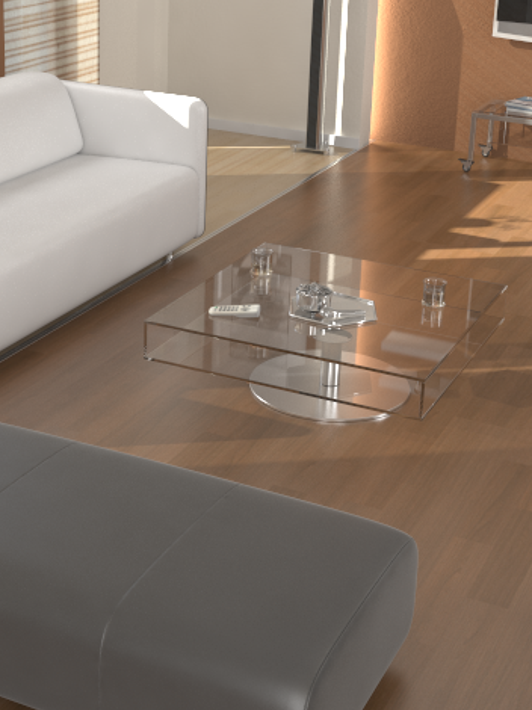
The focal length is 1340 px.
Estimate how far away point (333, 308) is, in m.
4.239
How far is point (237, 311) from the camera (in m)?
4.168
